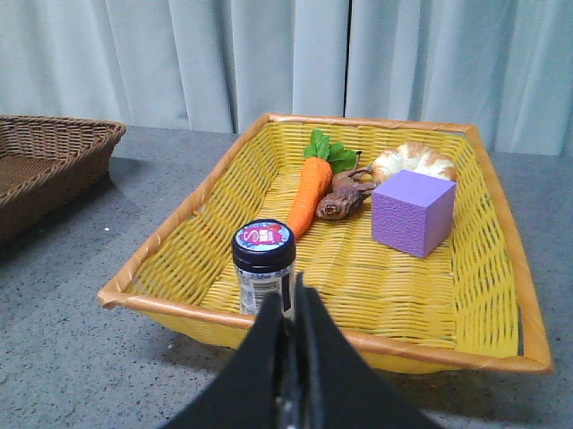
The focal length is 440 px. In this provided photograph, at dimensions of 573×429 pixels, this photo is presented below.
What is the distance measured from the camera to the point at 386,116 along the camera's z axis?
0.715 meters

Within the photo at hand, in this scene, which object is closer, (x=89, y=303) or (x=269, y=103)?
(x=89, y=303)

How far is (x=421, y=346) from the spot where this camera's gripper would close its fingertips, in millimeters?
177

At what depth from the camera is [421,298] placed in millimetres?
383

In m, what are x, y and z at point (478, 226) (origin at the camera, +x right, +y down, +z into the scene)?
(0.180, 0.021, 0.411)

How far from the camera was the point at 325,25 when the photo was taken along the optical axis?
65.1 centimetres

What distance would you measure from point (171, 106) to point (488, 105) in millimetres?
525

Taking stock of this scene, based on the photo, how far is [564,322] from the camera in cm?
36.9

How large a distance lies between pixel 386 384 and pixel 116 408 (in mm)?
287

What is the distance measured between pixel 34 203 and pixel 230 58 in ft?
1.290

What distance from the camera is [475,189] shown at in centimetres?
45.5

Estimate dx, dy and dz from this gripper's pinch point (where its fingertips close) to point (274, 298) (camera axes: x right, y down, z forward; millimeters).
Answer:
(-5, -9, -9)

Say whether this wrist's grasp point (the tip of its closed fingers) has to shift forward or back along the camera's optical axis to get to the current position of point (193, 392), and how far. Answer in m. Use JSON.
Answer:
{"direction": "forward", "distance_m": 0.197}

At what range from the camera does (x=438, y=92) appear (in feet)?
2.206

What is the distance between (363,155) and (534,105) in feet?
0.910

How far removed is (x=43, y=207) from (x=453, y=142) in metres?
0.500

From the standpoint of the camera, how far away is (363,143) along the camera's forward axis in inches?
23.13

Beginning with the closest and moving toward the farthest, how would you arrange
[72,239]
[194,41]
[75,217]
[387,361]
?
1. [387,361]
2. [72,239]
3. [75,217]
4. [194,41]

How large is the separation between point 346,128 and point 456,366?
1.243 ft

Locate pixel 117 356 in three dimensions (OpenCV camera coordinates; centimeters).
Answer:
(-12.8, 11.8, 34.4)

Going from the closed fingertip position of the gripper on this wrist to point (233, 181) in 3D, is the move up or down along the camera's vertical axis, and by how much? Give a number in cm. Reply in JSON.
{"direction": "up", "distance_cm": 5.7}

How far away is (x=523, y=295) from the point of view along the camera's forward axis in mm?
302

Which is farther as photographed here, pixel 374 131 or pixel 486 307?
pixel 374 131

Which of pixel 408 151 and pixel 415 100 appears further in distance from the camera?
pixel 415 100

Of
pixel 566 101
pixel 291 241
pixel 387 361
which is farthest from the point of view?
pixel 566 101

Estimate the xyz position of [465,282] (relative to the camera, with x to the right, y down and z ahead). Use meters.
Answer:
(0.156, 0.068, 0.382)

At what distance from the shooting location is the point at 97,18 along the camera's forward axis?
0.735 meters
